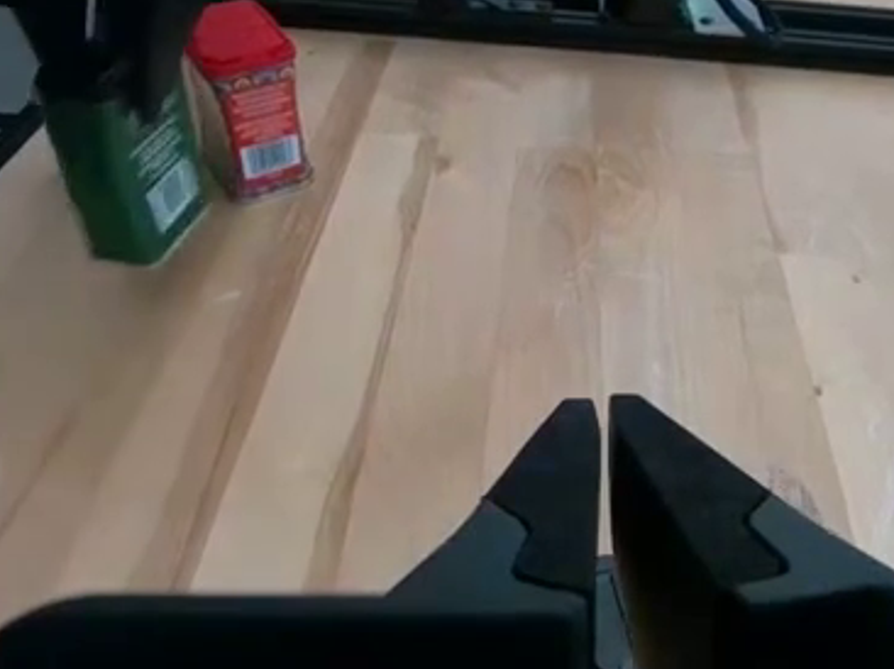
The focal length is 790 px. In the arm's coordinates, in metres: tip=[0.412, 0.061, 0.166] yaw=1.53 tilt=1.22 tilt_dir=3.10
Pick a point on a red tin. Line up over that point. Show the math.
Red tin: at (245, 91)
Where the gripper would land: below the image
Offset right in the image ~ -0.142 m
Offset up in the image ~ 0.276 m
Image right, in the arm's axes = (cos(yaw), sin(yaw)) = (cos(1.53), sin(1.53)) = (0.041, 0.999)
Image up, in the arm's axes = (-sin(yaw), cos(yaw)) = (-0.999, 0.041)
Move = offset right * image right + offset up * image up = -0.142 * (0.041, 0.999) + 0.276 * (-0.999, 0.041) = (-0.282, -0.131) m
Goal = tip + move = (0.412, 0.061) + (-0.282, -0.131) = (0.130, -0.070) m
Length of the move = sqrt((-0.282)**2 + (-0.131)**2) = 0.311 m
Lined up to begin with (within 0.02 m)? 0.311 >= 0.02, so no
